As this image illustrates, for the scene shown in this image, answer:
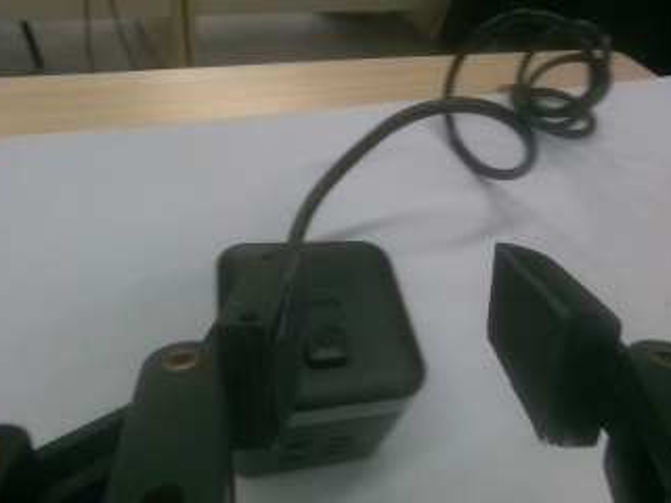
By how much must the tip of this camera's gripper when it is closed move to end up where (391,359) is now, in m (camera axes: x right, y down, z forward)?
(0.002, 0.024, 0.021)

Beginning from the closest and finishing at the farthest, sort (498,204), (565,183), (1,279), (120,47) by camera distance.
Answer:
(1,279) → (498,204) → (565,183) → (120,47)

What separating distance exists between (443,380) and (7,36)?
176.7 centimetres

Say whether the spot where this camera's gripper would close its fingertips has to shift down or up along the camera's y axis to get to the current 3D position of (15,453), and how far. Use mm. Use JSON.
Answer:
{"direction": "down", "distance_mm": 18}

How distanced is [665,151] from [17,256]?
18.01 inches

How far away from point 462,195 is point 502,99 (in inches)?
5.42

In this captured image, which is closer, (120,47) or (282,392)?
(282,392)

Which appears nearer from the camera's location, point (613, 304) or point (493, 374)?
point (493, 374)

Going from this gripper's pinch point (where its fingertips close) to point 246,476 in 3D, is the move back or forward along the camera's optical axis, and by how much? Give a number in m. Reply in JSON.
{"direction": "forward", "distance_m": 0.045}

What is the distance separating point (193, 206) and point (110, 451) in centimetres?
18.3

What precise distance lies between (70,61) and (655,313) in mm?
1574

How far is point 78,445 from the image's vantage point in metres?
0.066

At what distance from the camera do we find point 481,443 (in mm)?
182

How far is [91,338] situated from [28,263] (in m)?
0.050

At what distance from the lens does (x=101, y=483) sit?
0.217ft

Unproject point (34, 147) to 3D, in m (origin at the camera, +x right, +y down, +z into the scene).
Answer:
(-0.160, -0.055, 0.248)

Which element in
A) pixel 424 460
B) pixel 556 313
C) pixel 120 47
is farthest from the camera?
pixel 120 47

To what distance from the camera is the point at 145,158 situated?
25.8cm

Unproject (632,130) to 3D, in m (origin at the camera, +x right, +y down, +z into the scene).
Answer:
(0.258, -0.105, 0.383)

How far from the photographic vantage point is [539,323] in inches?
2.98

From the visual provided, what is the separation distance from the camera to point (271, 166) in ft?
0.882

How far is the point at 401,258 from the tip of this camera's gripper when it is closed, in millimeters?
128

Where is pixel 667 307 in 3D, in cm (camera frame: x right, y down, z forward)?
(19.0, 3.2, 25.1)

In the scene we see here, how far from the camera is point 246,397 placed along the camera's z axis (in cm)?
7.8

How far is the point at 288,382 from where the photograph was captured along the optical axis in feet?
0.296

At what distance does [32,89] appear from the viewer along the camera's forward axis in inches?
12.42

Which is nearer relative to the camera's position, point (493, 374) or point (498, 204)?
point (493, 374)
